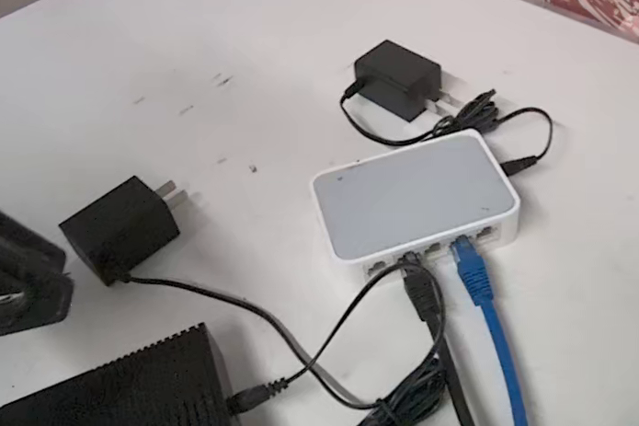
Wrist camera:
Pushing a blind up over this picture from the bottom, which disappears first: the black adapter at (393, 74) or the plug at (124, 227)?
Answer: The plug
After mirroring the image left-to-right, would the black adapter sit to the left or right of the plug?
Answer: Left
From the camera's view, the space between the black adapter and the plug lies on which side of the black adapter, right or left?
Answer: Left
